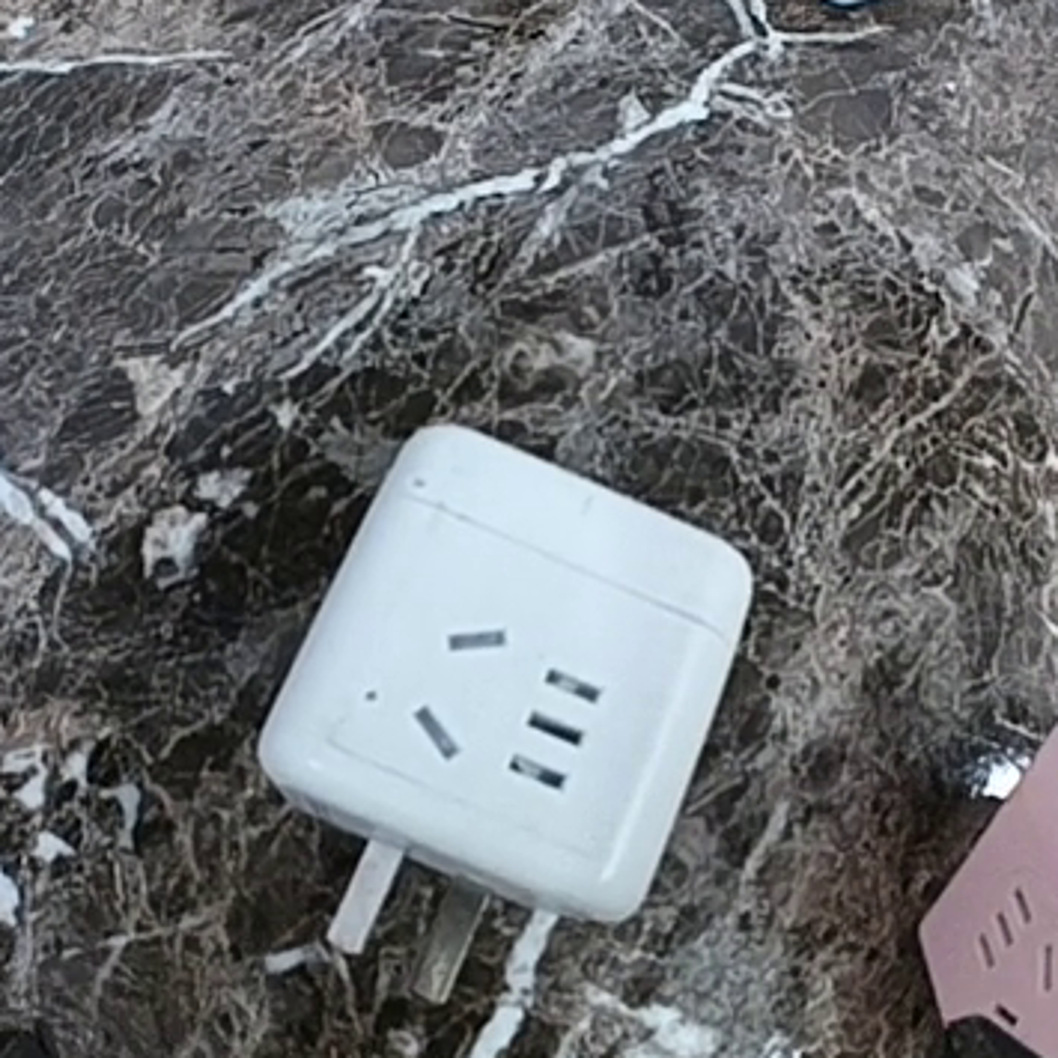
**Question:** would the white square socket block seen at (496, 704) be more than 4.8 inches across
(A) No (B) Yes
**Answer:** (A)

